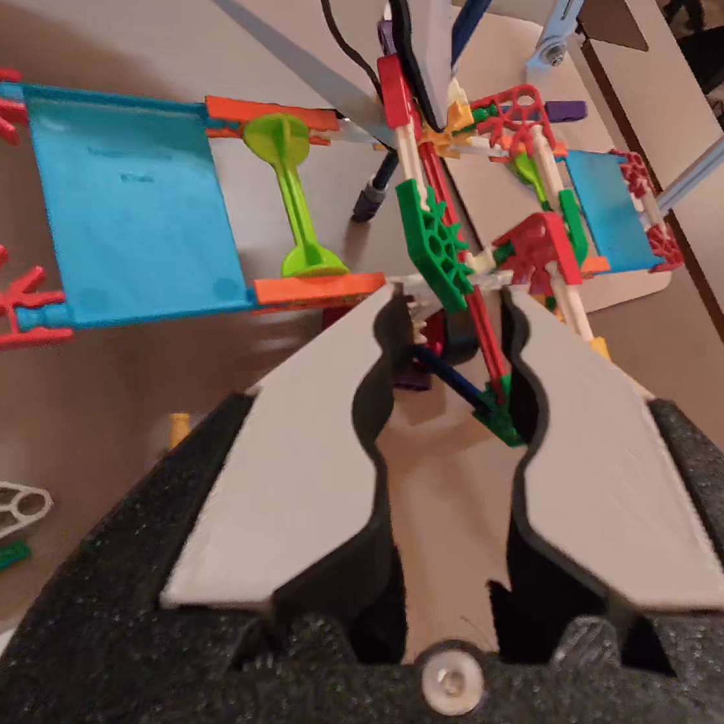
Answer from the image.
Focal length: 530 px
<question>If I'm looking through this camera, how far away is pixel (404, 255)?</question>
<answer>around 26 cm</answer>
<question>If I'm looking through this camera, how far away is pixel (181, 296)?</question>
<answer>around 13 cm</answer>
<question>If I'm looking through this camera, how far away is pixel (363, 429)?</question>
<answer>around 10 cm</answer>
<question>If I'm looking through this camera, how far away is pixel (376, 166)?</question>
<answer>around 27 cm</answer>
